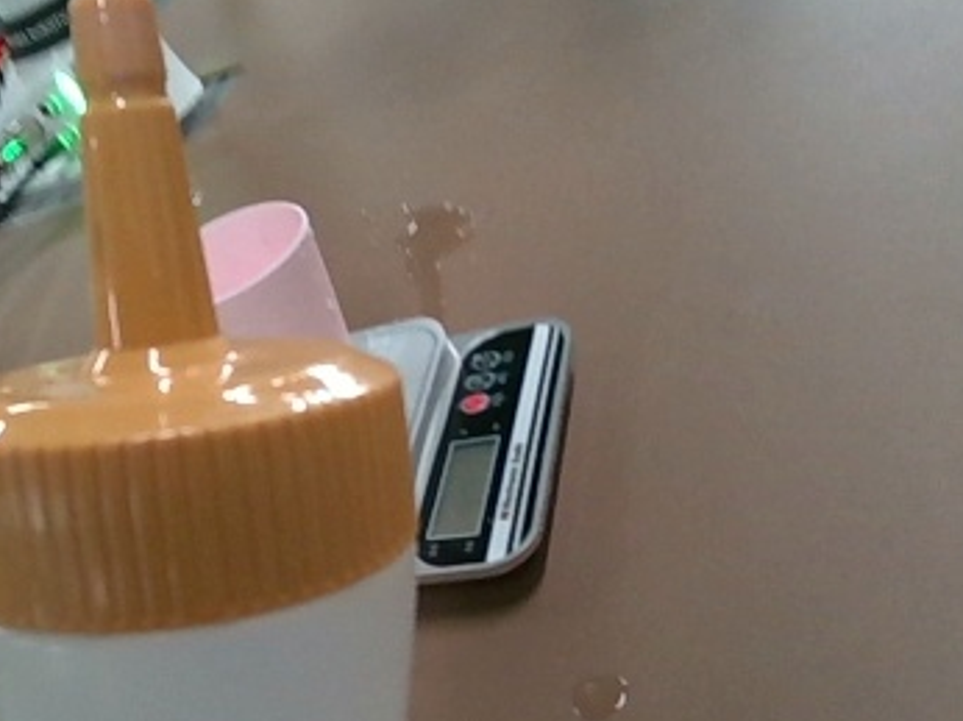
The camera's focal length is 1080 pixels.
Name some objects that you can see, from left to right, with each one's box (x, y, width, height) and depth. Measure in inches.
1. pink plastic cup: [200, 200, 148, 140]; 15.8 in
2. digital kitchen scale: [353, 317, 218, 268]; 17.8 in

